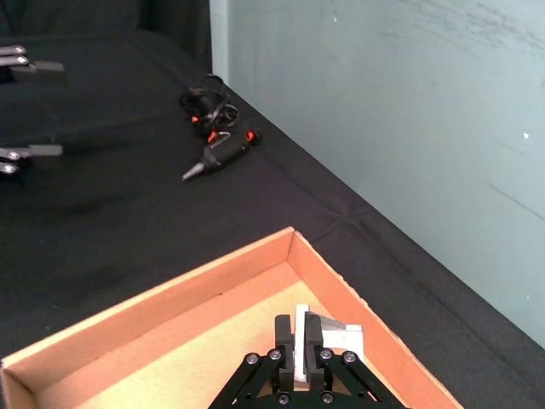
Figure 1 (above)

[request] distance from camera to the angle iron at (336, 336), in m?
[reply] 0.151
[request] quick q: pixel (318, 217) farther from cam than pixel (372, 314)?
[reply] Yes
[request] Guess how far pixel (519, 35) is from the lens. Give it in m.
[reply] 0.431
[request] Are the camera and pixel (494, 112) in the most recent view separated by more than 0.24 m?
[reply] Yes
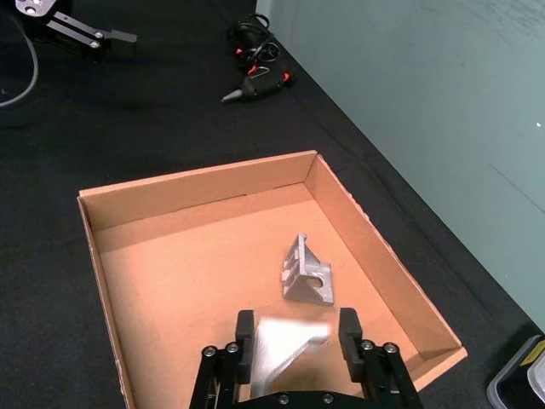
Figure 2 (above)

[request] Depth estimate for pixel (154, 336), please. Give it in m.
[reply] 0.216
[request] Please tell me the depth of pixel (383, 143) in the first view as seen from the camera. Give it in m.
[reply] 0.661
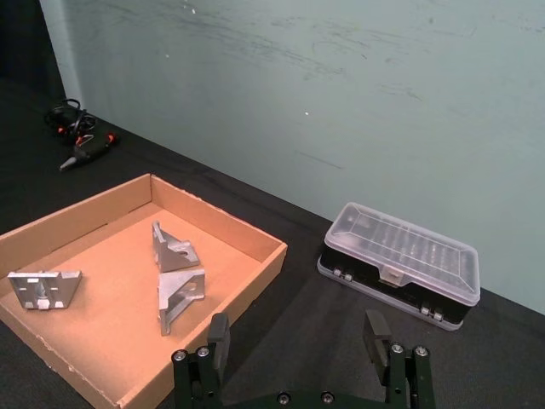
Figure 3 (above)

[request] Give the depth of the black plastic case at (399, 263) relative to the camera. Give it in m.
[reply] 0.333
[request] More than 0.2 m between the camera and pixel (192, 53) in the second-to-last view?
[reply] Yes
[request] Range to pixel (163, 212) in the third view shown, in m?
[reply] 0.417
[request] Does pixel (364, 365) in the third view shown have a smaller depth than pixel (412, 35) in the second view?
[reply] Yes
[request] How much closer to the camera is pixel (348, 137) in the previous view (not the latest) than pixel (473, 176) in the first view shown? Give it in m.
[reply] 0.124
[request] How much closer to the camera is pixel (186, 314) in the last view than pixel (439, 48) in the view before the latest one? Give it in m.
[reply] 0.295
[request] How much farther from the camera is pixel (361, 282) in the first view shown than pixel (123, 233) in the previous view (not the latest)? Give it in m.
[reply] 0.042
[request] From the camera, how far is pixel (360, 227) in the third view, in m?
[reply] 0.375
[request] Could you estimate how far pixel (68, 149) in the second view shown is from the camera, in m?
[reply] 0.290
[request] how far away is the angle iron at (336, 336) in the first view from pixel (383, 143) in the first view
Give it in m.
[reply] 0.574
